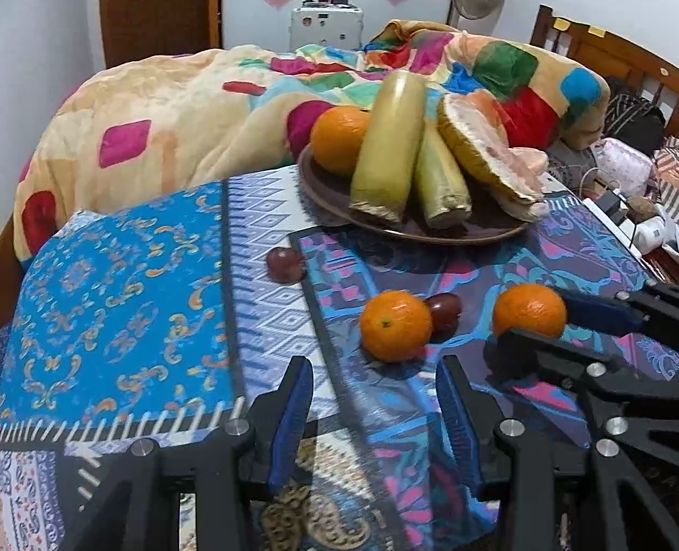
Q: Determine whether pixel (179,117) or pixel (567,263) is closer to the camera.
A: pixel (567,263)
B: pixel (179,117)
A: A: pixel (567,263)
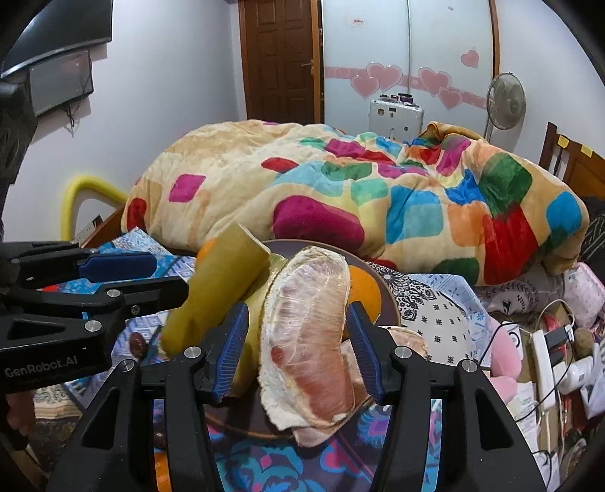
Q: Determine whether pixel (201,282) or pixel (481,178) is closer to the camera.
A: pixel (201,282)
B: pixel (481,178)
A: A: pixel (201,282)
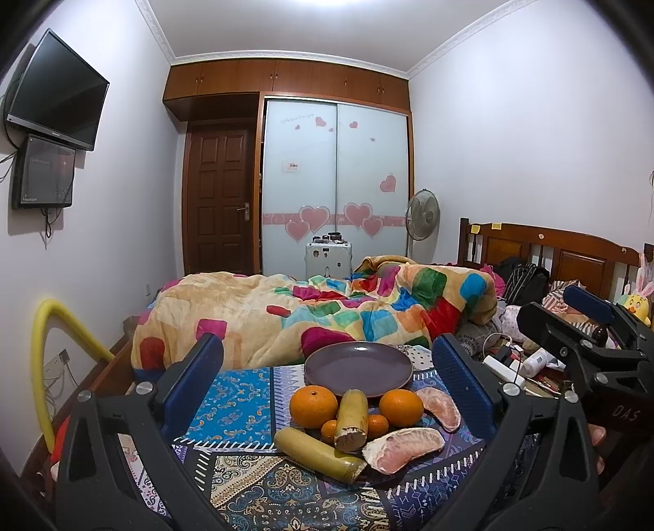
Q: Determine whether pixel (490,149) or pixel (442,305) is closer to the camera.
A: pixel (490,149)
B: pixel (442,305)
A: B: pixel (442,305)
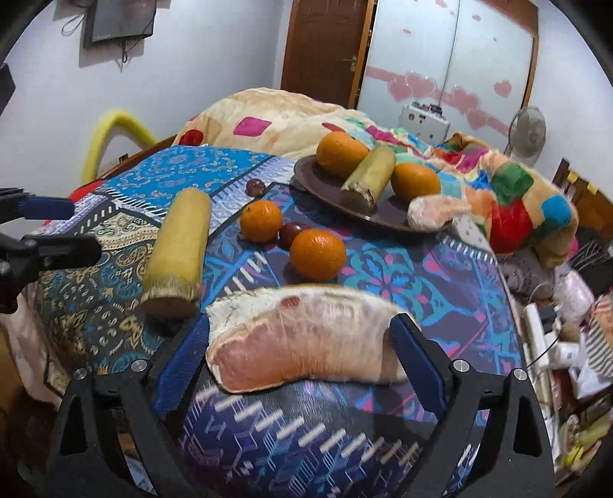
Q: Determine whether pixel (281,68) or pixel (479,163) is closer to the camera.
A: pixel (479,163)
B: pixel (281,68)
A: A: pixel (479,163)
